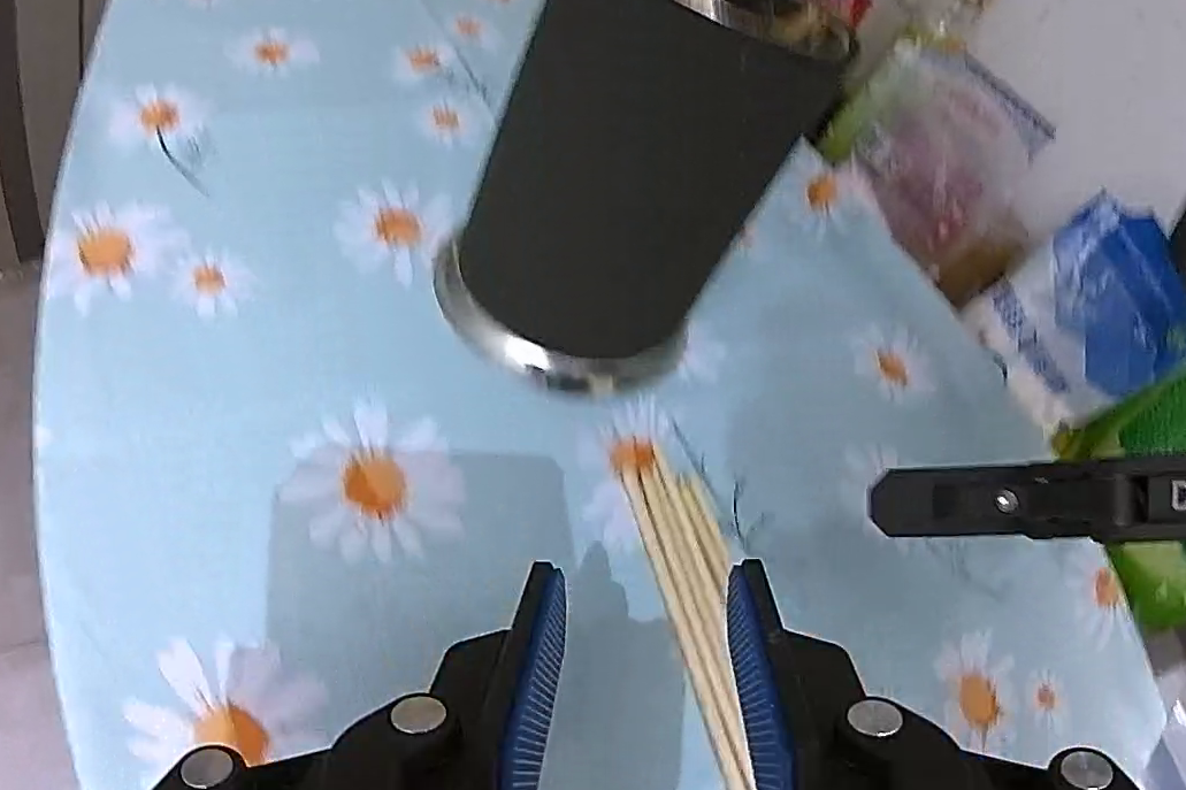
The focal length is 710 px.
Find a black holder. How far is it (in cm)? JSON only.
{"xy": [625, 145], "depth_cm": 21.1}
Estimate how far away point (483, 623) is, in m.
0.21
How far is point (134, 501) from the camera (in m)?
0.18
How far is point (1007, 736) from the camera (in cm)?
26.5
